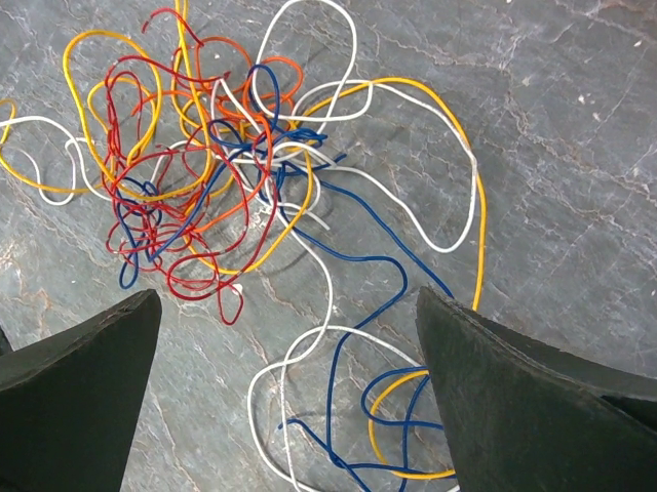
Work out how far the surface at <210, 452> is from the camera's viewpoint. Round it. 0.24 metres.
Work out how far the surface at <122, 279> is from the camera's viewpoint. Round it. 0.26 metres.
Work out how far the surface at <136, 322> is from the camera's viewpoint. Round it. 0.12 metres.
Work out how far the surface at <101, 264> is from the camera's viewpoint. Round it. 0.26 metres.
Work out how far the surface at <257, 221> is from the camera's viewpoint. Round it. 0.24 metres.
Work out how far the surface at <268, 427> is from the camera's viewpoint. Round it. 0.23 metres.
